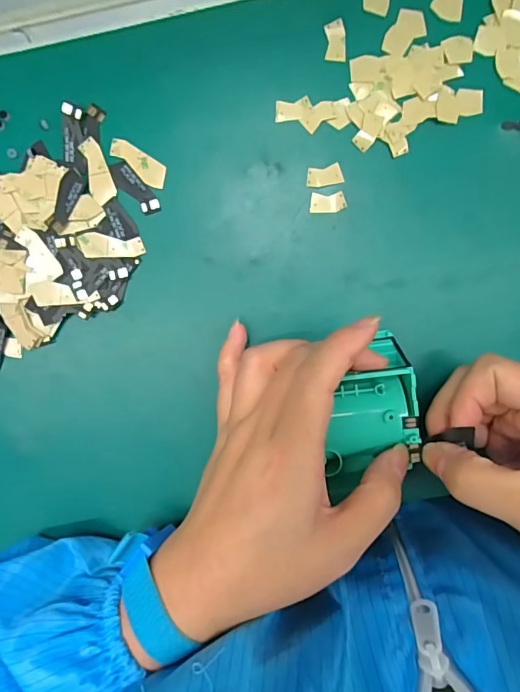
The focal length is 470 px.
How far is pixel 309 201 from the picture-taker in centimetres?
26.8

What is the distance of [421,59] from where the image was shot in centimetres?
25.8

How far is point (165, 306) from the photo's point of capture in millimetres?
279

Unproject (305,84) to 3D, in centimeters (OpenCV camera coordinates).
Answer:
(2.5, -14.8, 26.4)

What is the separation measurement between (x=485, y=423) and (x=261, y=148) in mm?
199

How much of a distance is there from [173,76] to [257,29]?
54 mm

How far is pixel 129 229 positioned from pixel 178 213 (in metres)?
0.030

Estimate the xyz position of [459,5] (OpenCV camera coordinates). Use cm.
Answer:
(10.9, -18.6, 25.5)

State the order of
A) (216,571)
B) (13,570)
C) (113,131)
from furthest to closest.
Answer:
(113,131) → (13,570) → (216,571)

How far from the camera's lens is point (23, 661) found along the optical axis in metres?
0.215

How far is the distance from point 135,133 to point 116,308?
102mm

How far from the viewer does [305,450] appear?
202 mm

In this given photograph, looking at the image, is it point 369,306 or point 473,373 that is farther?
point 369,306

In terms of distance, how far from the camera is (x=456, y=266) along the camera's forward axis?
267 mm

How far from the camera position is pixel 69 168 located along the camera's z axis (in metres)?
0.270

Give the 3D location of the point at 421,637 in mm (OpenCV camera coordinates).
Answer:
(62, 112, 180)

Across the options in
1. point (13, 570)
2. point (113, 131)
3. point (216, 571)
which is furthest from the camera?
point (113, 131)

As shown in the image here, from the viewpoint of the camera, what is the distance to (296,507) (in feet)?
0.661

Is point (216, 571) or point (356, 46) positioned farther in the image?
point (356, 46)

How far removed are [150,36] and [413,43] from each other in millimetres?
148

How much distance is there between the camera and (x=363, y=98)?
0.857ft

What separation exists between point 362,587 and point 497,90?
269mm

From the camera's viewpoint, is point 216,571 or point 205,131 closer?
point 216,571
